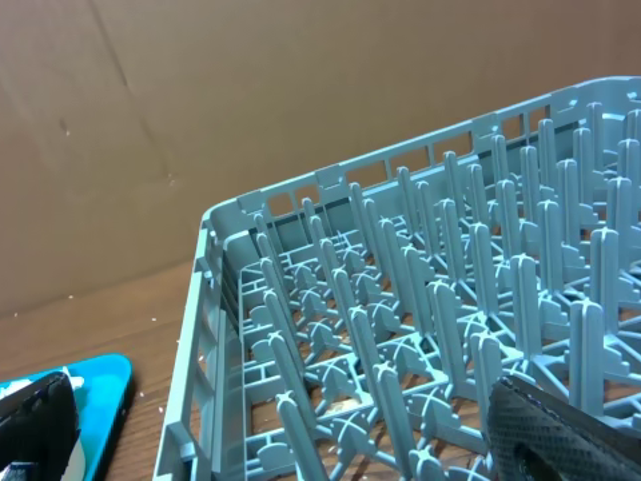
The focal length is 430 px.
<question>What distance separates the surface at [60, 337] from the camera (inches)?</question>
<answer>Around 20.8 in.</answer>
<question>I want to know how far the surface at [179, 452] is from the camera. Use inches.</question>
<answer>It's roughly 7.9 in from the lens.</answer>
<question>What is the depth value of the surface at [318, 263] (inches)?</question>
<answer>19.3 in.</answer>
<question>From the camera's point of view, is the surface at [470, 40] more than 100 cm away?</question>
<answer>no</answer>
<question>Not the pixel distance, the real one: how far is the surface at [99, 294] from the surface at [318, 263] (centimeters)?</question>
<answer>About 35.2 cm, straight-line.</answer>
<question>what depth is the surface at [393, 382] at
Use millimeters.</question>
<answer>It's 221 mm away.</answer>
